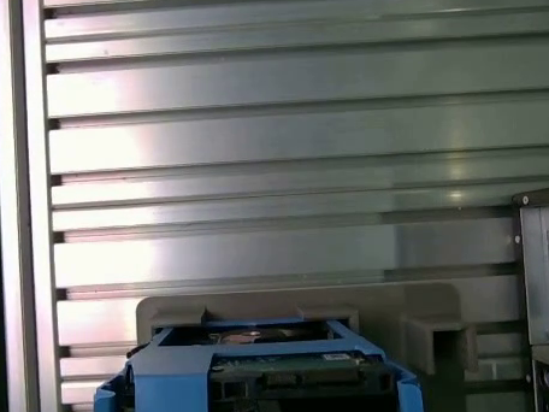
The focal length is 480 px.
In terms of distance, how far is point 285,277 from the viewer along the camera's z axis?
1.067 feet

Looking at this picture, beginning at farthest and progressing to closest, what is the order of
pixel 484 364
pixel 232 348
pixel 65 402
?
1. pixel 484 364
2. pixel 65 402
3. pixel 232 348

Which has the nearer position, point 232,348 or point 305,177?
point 232,348

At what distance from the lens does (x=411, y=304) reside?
32.5 centimetres

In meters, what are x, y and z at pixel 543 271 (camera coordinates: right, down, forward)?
(0.176, 0.044, 0.325)

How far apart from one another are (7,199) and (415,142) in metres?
0.285

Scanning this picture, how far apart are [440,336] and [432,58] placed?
0.619 ft

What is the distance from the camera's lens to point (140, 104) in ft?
1.077

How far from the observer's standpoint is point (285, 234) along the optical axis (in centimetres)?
32.8

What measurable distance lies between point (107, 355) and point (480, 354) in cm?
25.5

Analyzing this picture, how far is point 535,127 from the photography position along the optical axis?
1.137ft

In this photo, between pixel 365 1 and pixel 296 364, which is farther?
pixel 365 1

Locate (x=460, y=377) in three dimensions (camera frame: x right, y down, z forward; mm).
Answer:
(124, 115, 324)

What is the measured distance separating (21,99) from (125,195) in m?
0.102

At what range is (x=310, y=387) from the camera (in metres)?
0.170

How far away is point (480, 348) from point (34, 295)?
310mm

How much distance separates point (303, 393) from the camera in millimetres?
169

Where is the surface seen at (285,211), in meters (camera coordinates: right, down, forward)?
(0.007, 0.004, 0.329)

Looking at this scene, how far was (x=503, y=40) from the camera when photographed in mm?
350

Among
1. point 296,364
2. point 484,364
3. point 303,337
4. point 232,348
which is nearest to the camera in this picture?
point 296,364

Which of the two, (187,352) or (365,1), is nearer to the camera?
(187,352)

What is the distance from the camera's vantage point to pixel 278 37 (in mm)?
338

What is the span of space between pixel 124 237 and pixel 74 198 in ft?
0.148
